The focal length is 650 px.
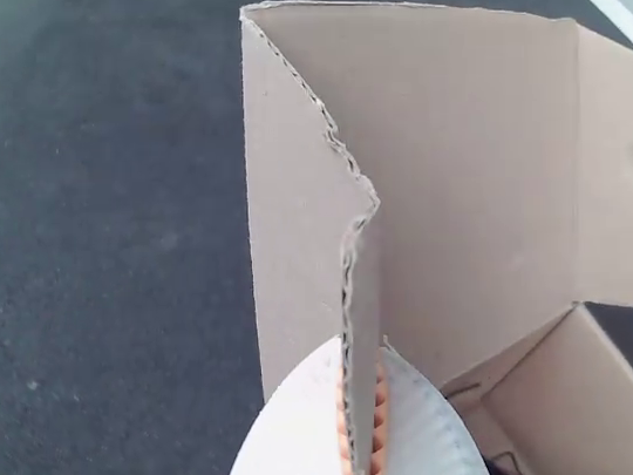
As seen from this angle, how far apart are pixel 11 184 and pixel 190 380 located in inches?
6.76

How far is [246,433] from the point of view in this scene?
0.295m

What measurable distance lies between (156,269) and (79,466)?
0.122 meters

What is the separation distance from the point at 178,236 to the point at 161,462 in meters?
0.136

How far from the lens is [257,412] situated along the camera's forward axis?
0.303 metres

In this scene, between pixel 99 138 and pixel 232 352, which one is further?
pixel 99 138

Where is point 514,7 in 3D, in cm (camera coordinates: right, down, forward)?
(22.6, -27.0, 68.3)

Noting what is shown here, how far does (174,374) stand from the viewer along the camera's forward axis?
30.6 cm

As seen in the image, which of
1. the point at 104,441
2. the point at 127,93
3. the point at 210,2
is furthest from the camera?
the point at 210,2

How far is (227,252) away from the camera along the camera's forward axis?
36.2 centimetres

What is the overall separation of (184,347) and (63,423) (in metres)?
0.078

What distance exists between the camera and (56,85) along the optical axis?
421 mm

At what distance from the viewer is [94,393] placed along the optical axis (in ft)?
0.943

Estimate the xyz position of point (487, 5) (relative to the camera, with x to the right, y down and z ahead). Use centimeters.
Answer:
(18.7, -26.2, 66.5)

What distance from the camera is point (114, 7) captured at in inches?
19.65

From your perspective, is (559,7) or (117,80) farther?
(559,7)

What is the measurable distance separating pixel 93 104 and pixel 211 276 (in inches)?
6.49

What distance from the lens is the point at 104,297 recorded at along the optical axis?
0.323 metres

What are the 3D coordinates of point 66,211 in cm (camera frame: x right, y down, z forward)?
(-14.8, -1.6, 35.3)

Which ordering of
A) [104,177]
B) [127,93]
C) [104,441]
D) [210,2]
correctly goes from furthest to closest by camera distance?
[210,2] → [127,93] → [104,177] → [104,441]

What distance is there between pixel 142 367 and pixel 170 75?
236 millimetres

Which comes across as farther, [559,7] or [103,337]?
[559,7]

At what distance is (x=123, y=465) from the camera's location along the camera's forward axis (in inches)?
10.55
